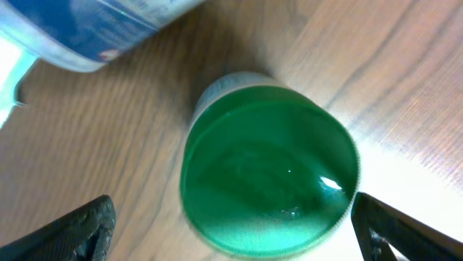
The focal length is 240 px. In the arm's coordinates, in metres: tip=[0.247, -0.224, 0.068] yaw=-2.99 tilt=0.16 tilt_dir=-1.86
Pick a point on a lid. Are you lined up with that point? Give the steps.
Lid: pixel (268, 170)
Going straight down, the gripper lands at: (228, 215)
Offset right in the image ≈ 0.014 m
Offset up in the image ≈ 0.024 m
Image right, in the arm's axes = (cos(yaw), sin(yaw)) = (cos(-2.99), sin(-2.99)) = (-0.989, -0.151)
Image up, in the arm's axes = (-sin(yaw), cos(yaw)) = (0.151, -0.989)
Move = offset right · image right + offset up · image up = 0.014 · (-0.989, -0.151) + 0.024 · (0.151, -0.989) = (-0.010, -0.026) m
Target = tip + move = (0.247, -0.224) + (-0.010, -0.026) = (0.237, -0.250) m
Distance to move = √((-0.010)² + (-0.026)²) = 0.028 m
Lined up (within 0.02 m)? 0.028 ≥ 0.02, so no
